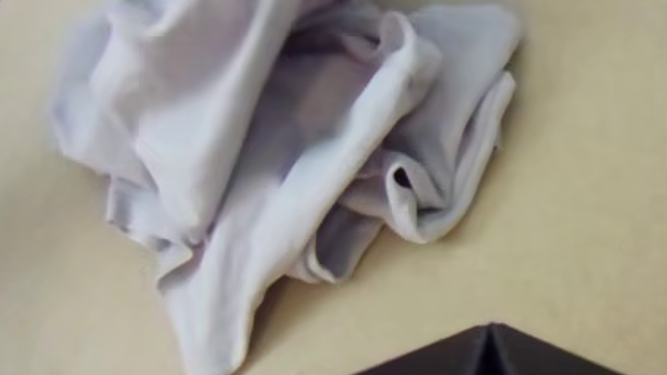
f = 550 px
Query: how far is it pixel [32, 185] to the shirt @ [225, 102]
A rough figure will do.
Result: 239 mm
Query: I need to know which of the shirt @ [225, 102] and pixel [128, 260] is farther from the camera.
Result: pixel [128, 260]
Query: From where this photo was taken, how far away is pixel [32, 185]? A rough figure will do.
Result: 386 mm
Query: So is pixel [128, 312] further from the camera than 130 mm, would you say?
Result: yes
